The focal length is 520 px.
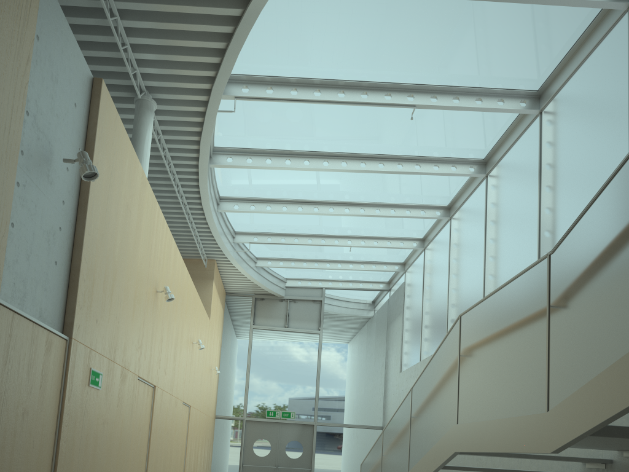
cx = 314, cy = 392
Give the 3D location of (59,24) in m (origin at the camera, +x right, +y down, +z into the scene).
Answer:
(-1.67, -2.40, 3.42)

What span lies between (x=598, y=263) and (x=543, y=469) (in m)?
3.86

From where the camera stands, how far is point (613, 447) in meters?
4.10

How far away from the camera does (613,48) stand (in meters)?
5.37

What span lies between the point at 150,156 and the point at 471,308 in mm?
5424

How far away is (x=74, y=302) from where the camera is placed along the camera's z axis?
3860 millimetres

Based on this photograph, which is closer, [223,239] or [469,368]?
[469,368]

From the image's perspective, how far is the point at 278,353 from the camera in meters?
14.8

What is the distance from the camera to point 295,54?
6065 millimetres

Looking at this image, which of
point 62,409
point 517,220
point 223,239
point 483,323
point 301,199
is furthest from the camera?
point 223,239

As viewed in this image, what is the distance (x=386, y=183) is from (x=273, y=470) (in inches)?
324

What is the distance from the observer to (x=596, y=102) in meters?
5.62

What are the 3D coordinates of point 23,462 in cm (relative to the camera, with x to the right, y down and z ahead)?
(-182, 44, 326)

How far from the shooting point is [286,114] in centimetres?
722

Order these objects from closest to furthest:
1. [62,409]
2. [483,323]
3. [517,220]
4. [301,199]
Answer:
[62,409] → [483,323] → [517,220] → [301,199]

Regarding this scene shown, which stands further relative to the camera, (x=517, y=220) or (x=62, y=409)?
(x=517, y=220)

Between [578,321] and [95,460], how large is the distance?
3880 millimetres

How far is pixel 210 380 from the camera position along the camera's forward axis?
12592mm

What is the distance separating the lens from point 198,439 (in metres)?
11.1

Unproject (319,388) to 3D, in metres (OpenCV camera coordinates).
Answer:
(0.13, -0.10, 14.79)

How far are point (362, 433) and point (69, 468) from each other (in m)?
11.3

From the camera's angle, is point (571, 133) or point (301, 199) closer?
point (571, 133)

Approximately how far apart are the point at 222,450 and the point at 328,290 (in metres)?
5.48
